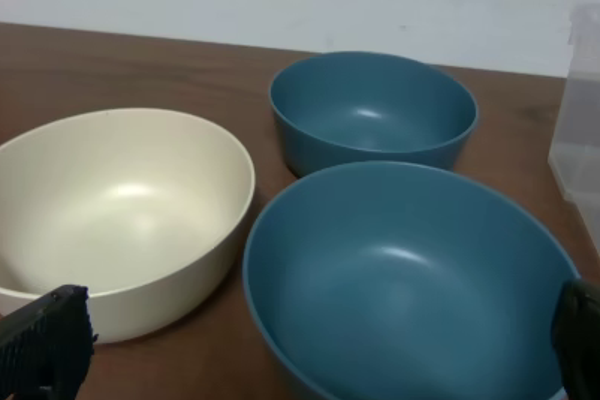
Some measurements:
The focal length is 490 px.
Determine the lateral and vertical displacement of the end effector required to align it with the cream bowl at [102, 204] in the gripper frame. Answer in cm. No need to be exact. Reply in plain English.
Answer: You'd move 15cm to the left and 13cm down.
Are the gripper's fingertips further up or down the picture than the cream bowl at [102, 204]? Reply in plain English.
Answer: In the picture, the gripper's fingertips appear further down.
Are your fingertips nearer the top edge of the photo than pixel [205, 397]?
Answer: Yes.
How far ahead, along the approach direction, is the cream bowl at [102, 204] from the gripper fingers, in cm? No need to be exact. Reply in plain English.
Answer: About 22cm, forward only.
